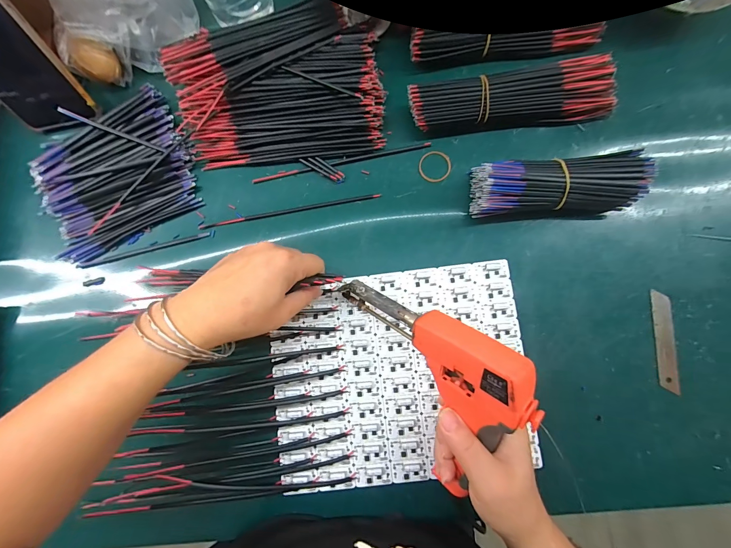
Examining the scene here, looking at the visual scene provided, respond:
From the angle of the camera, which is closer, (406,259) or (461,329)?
(461,329)

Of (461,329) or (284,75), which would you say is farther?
(284,75)

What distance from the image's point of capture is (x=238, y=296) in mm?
230

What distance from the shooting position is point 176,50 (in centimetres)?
31.1

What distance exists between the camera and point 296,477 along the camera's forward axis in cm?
30.3

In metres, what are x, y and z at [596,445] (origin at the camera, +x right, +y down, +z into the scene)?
(0.215, 0.160, 0.299)

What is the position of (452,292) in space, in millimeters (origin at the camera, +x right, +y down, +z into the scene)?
(86, 18, 318)

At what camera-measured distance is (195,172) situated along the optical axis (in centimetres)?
34.5

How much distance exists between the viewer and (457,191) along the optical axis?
1.084ft

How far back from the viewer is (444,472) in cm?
25.1

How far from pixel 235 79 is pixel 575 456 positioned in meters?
0.487

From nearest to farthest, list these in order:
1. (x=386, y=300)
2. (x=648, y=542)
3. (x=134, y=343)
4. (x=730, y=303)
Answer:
1. (x=134, y=343)
2. (x=386, y=300)
3. (x=730, y=303)
4. (x=648, y=542)

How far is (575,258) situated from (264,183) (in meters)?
0.329

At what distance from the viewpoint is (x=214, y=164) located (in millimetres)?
343

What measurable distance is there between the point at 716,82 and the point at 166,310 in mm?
547

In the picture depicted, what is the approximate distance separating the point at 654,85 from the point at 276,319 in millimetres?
440

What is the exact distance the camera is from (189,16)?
352 millimetres

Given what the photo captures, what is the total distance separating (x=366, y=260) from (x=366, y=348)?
8.8cm

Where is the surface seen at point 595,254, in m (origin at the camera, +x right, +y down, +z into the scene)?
(0.228, -0.019, 0.317)

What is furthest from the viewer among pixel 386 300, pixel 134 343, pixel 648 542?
pixel 648 542

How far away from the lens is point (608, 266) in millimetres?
315

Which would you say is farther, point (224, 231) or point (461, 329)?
point (224, 231)

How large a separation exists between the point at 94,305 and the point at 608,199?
51.8 cm
